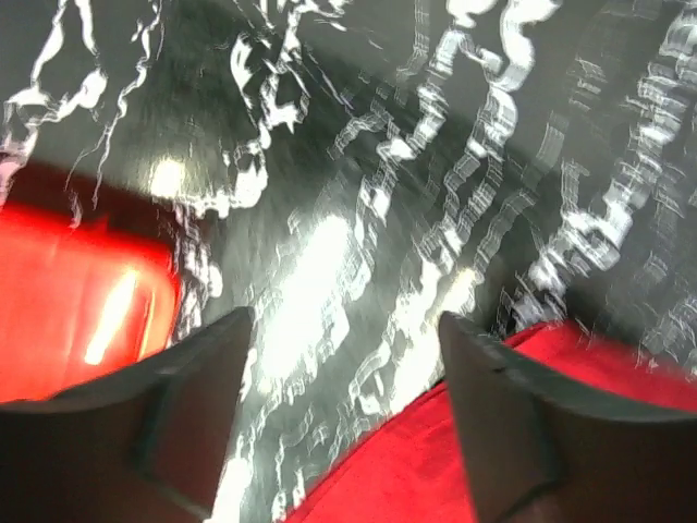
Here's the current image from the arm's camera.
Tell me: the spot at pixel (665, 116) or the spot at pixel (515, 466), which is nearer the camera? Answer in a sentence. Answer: The spot at pixel (515, 466) is nearer.
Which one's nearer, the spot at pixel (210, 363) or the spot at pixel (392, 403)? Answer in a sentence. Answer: The closer one is the spot at pixel (210, 363).
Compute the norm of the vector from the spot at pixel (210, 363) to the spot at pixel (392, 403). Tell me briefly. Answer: Close to 27.9 cm.
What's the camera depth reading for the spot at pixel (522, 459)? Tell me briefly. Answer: 7.6 cm from the camera.
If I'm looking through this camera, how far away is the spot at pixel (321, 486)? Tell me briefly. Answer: Close to 36.8 cm.
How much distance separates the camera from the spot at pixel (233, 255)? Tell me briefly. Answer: Estimated at 29.2 cm.
